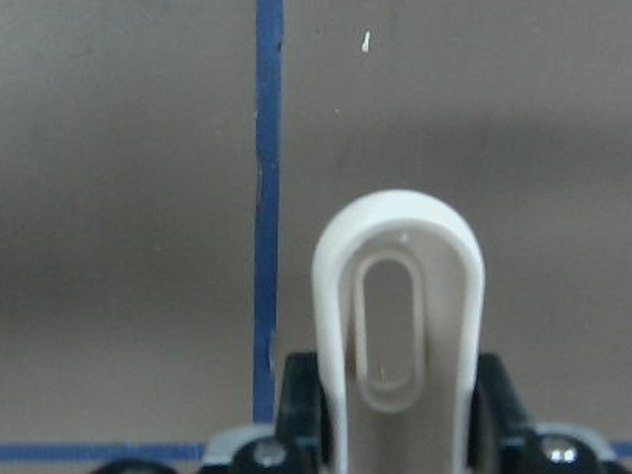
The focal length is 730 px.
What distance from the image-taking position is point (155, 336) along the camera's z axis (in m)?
0.32

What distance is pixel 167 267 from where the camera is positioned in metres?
0.31

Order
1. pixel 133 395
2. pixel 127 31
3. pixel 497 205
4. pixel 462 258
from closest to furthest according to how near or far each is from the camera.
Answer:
pixel 462 258, pixel 127 31, pixel 497 205, pixel 133 395

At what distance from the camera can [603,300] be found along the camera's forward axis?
0.32 m

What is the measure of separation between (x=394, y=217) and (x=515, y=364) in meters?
0.22

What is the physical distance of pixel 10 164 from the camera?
0.30 meters

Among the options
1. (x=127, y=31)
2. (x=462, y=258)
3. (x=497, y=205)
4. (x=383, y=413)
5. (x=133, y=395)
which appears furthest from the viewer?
(x=133, y=395)

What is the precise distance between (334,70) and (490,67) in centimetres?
6.3

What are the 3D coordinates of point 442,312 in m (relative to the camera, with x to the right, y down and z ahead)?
(0.025, 0.015, 0.144)

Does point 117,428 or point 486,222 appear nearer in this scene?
point 486,222

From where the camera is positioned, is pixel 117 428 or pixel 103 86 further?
pixel 117 428

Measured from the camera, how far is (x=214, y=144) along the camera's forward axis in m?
0.30

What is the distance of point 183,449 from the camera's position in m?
0.34

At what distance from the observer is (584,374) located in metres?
0.34

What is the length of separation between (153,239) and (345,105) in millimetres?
98

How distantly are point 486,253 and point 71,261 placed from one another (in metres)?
0.18

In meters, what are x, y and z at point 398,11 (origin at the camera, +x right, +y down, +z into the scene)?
(0.033, -0.089, 0.283)

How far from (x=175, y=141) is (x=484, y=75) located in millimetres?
128

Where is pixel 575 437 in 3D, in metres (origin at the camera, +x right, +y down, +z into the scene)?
(0.039, 0.030, 0.111)

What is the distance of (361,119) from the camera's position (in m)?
0.30

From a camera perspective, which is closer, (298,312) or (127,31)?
(127,31)

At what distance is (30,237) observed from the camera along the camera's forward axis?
307 millimetres
